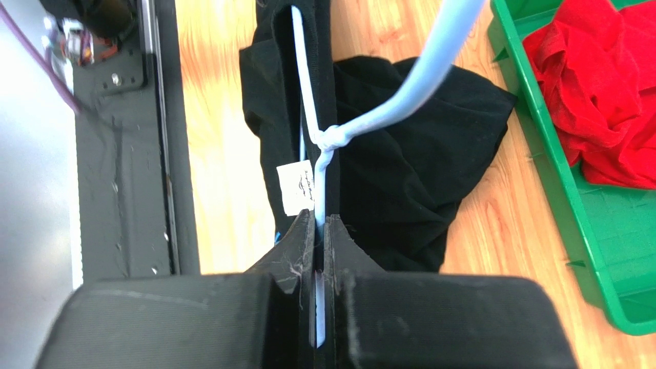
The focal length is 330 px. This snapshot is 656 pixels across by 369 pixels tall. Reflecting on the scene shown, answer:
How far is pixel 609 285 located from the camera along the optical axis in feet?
1.010

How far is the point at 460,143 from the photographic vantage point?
12.81 inches

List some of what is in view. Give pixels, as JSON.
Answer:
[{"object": "white neck tag", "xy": [296, 188]}]

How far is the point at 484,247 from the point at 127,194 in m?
0.452

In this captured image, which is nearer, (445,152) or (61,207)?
(445,152)

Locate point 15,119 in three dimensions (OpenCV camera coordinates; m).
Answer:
(-0.435, -0.090, 0.462)

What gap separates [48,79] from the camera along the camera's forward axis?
0.465 meters

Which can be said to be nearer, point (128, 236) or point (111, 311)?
point (111, 311)

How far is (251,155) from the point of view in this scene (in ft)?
1.392

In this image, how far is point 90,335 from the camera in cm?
3.1

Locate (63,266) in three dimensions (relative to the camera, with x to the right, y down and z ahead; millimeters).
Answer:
(-339, 108, 426)

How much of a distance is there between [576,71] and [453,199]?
0.535 ft

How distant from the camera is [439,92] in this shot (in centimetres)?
36.5

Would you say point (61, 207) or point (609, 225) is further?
point (61, 207)

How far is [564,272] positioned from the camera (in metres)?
0.370

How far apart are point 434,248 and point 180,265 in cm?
31.1

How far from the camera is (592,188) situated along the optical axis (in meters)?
0.375

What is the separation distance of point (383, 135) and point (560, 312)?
0.921 feet
